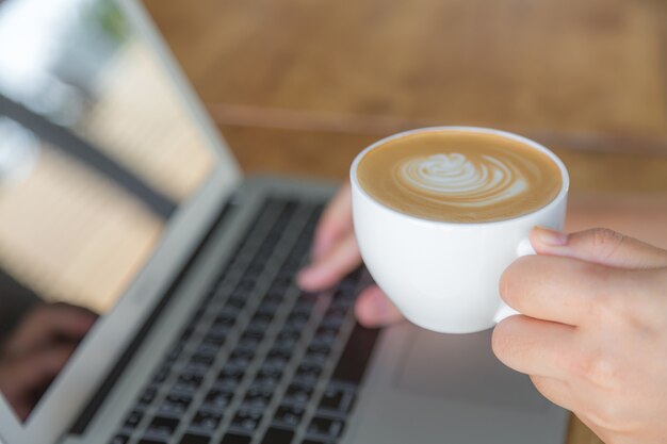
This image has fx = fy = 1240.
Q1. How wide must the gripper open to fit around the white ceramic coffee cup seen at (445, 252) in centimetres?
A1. approximately 8.9 centimeters

